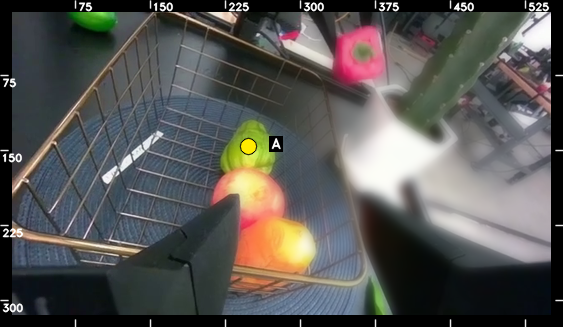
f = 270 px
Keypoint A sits 215 mm from the gripper's fingertips.
